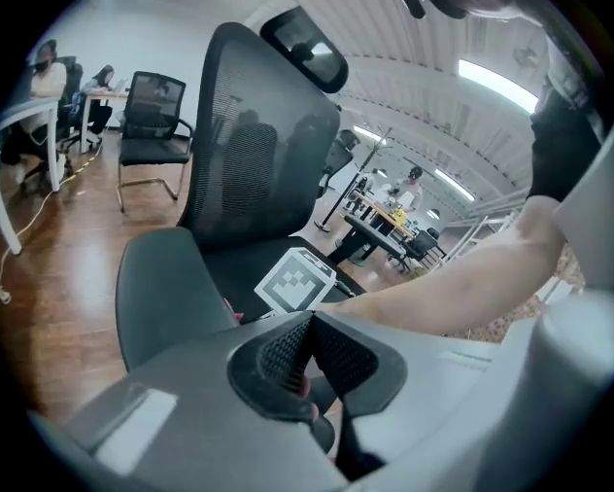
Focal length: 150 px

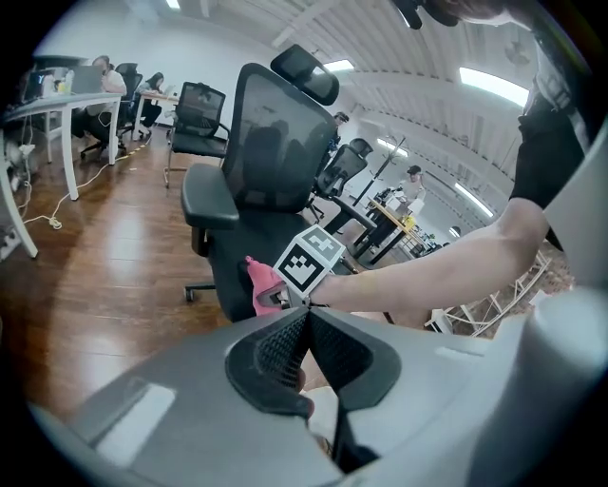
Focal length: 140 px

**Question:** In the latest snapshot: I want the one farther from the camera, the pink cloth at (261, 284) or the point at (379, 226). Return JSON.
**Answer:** {"value": "point at (379, 226)"}

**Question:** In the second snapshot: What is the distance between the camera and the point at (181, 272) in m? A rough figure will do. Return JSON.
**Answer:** {"value_m": 0.65}

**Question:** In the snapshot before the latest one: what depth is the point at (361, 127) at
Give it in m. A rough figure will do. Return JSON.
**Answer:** {"value_m": 3.54}

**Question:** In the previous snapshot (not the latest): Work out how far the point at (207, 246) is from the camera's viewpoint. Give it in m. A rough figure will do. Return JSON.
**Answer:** {"value_m": 0.33}

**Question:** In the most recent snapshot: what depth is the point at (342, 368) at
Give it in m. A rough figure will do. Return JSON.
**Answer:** {"value_m": 0.07}

